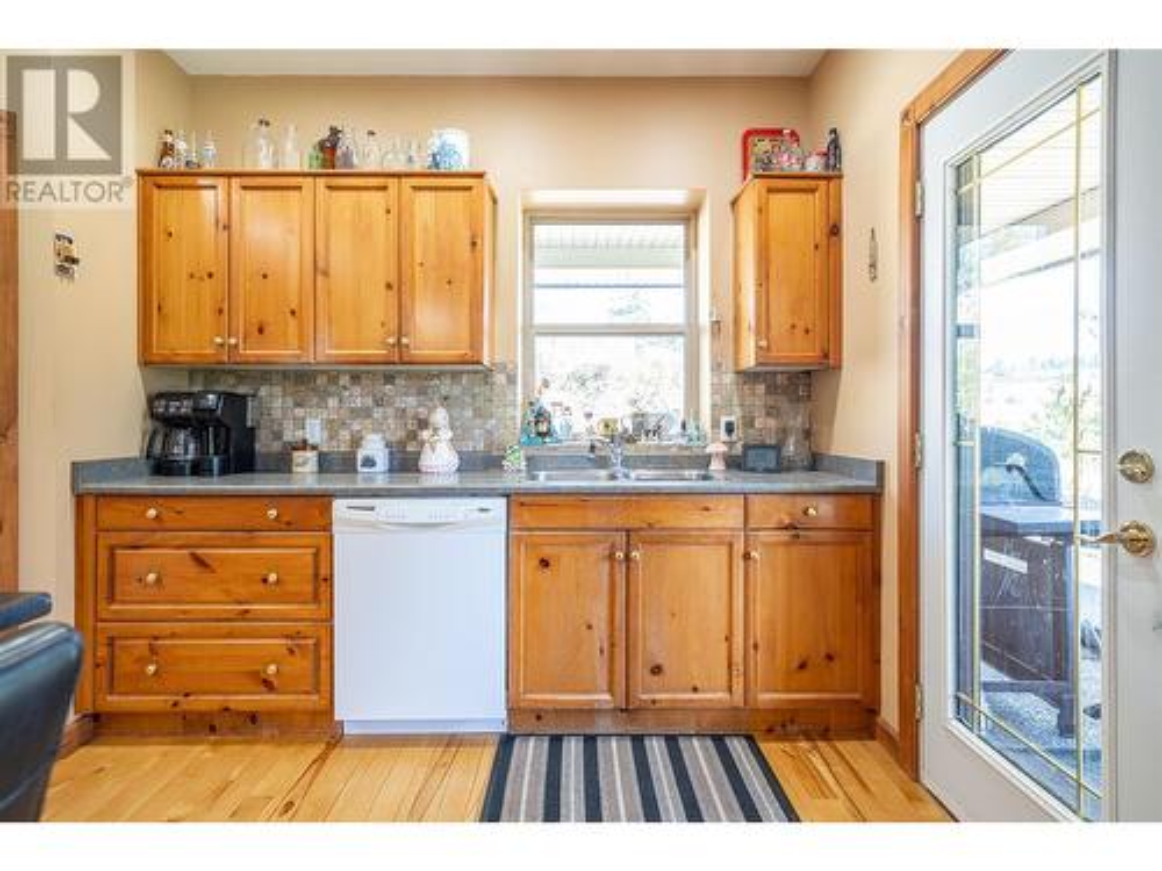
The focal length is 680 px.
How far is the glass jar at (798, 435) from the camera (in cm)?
315.8
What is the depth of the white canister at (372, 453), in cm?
302.3
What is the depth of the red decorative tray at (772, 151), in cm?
302.6
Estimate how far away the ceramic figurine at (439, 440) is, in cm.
301.2
